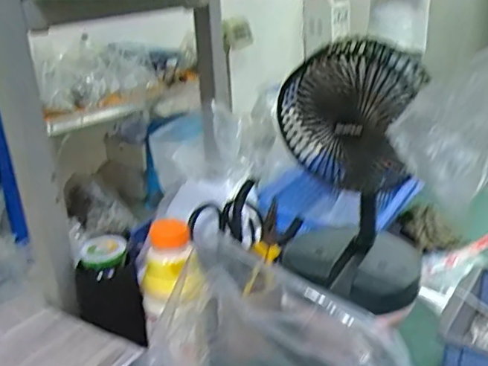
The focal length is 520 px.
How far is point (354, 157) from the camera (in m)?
0.53
